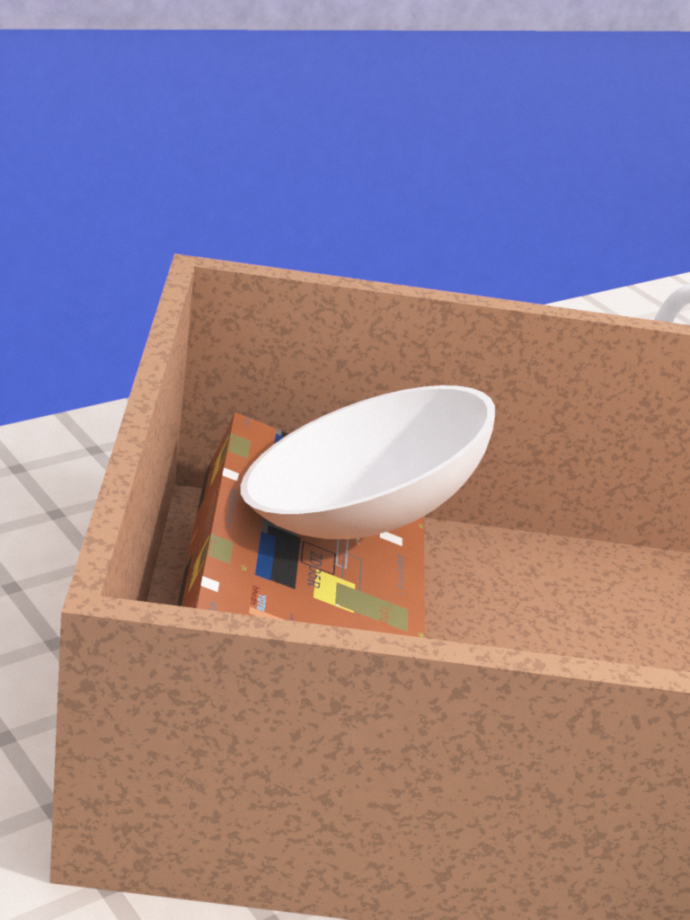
(1) If you stretched a string from the bowl seen at (372, 463) straight to pixel (384, 588), how long would it be? Give it in cm. Roughly is fine. Tell me briefly.
Solution: Straight line: 6 centimetres.
(2) If you stretched a string from pixel (22, 791) straight to pixel (659, 534), how long would it be? Give it in cm. Roughly is fine. Tell me briefly.
Solution: Straight line: 34 centimetres.
(3) If you stretched a string from pixel (393, 189) straight to pixel (92, 824), how long would it be? Give it in cm. Roughly is fine. Tell me briefly.
Solution: Straight line: 265 centimetres.
(4) If you stretched a string from pixel (196, 155) straight to pixel (518, 641), how long would it be? Give it in cm. Roughly is fine. Tell me briefly.
Solution: Straight line: 254 centimetres.
(5) depth of pixel (393, 189) relative to the bowl seen at (372, 463), how much more
Give it in cm. Roughly is fine. Answer in a sentence.
Solution: My estimate is 241 centimetres.
(6) What distance is pixel (384, 588) from the camera at? Give it in cm. Roughly is fine. Answer in a sentence.
Solution: The depth is 62 centimetres.
